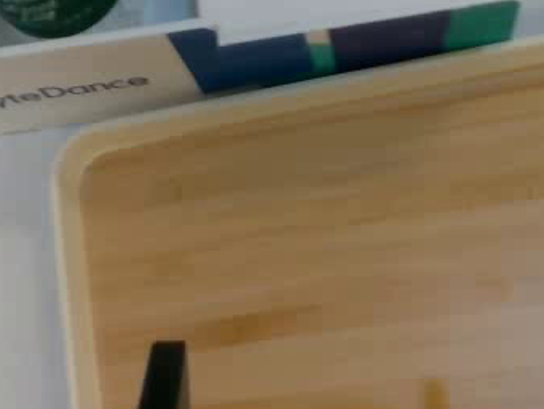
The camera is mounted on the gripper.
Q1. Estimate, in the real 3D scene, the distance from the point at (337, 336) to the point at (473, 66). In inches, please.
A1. 4.6 in

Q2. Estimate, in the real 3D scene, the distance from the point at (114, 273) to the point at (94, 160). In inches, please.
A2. 2.0 in

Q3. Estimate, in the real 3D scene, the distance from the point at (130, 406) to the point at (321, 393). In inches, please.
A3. 3.1 in

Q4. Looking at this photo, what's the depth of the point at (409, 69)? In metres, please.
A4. 0.379 m

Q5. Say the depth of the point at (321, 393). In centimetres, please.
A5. 37.9 cm

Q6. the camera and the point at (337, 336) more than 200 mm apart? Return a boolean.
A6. True

